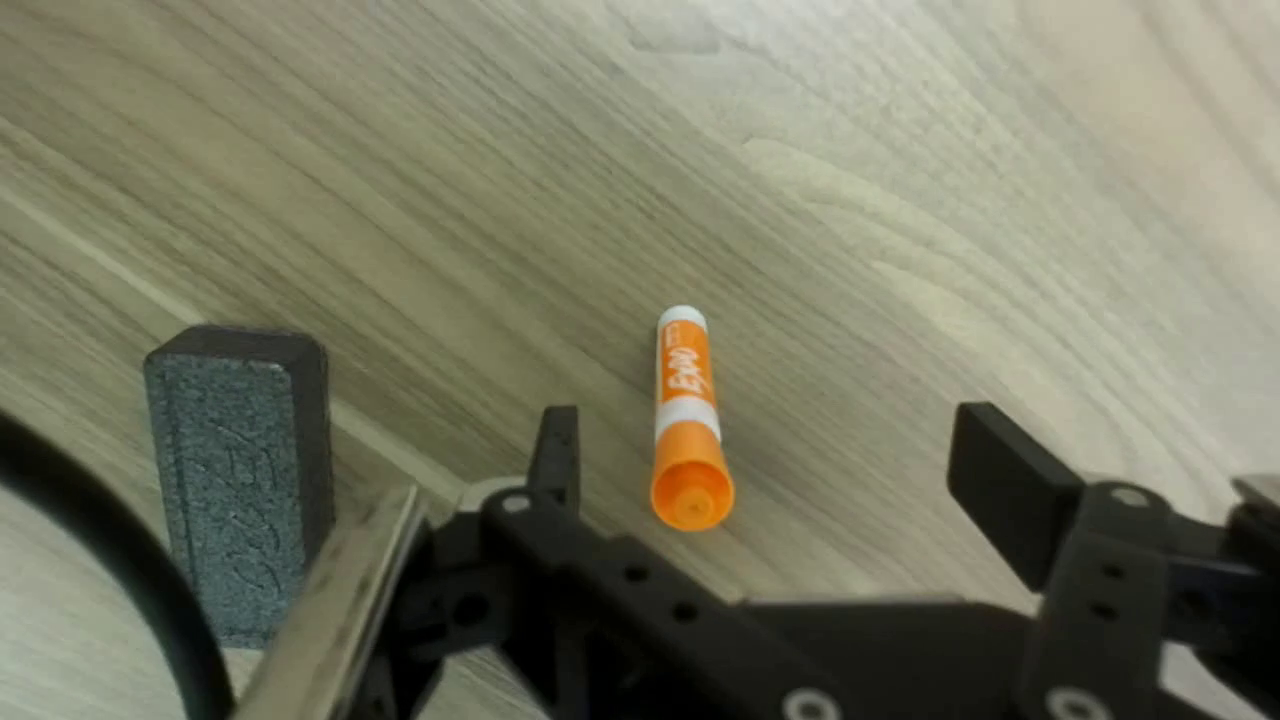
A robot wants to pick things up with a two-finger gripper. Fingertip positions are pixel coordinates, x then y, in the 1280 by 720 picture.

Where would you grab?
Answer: [[609, 442], [764, 429]]

